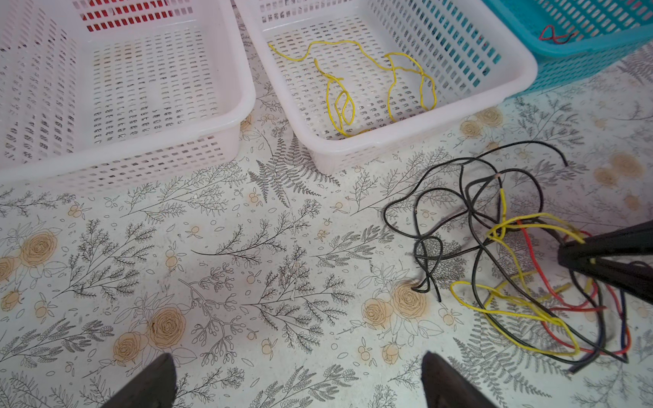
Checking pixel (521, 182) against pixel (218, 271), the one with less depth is pixel (218, 271).
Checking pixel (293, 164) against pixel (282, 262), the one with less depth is pixel (282, 262).
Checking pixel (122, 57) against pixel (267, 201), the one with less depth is pixel (267, 201).
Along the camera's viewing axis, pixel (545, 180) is 36.9 cm out.
